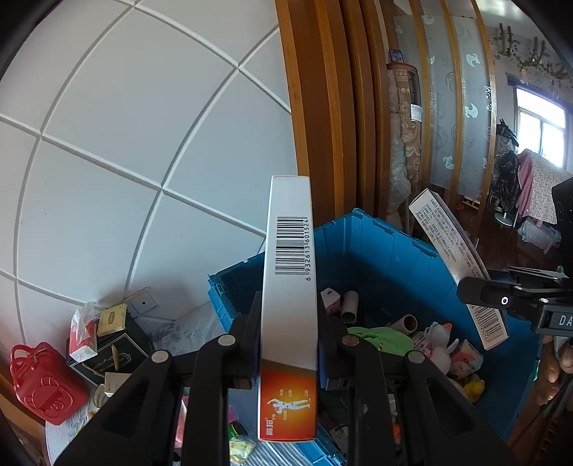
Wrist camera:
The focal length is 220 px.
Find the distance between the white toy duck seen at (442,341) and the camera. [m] about 0.339 m
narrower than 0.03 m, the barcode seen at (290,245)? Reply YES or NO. YES
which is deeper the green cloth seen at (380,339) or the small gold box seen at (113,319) the small gold box
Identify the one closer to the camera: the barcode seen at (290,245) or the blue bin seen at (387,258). the barcode
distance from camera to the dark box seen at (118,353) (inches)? about 17.2 in
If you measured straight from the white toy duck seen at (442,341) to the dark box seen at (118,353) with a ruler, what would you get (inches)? about 32.4 in
